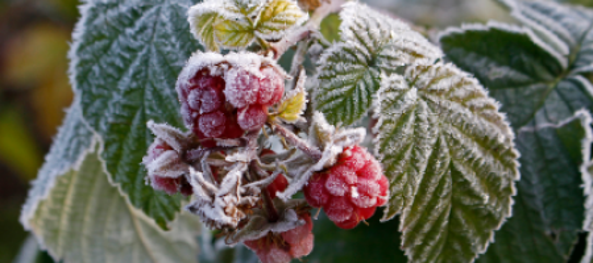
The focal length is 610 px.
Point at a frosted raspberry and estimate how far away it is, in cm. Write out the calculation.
Position in the image: (228, 94)
Opposite edges: (181, 111), (285, 74)
Apparent size = sqrt((285 - 181)^2 + (111 - 74)^2) = 110 px
Real size: about 1.9 cm
Distance from the camera = focal length * real size / apparent size = 610 * 1.9 / 110 = 10.5 cm
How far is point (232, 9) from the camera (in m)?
0.117
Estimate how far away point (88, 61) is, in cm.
13.8
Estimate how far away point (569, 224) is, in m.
0.150
